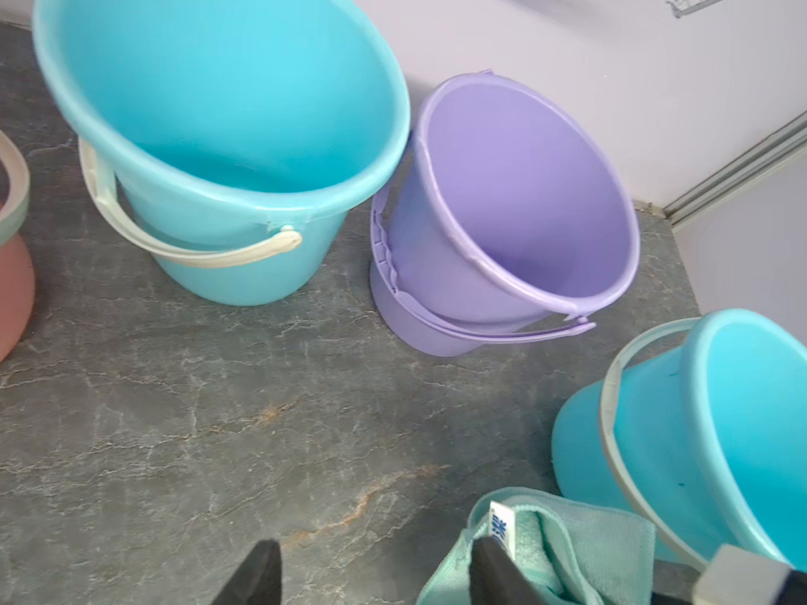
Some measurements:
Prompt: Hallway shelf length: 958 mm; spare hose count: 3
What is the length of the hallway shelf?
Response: The hallway shelf is 958 mm long.

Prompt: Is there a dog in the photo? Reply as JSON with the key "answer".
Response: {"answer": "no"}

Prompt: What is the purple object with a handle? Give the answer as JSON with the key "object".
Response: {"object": "bucket"}

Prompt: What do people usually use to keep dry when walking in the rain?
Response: An umbrella or raincoat

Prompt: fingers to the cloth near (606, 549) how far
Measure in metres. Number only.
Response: 0.205

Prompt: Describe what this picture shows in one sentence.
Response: Several colorful plastic containers, including blue and purple buckets, stand on a dark stone-patterned floor near a pale wall, with a light green cloth and dark gripper tips at the bottom.

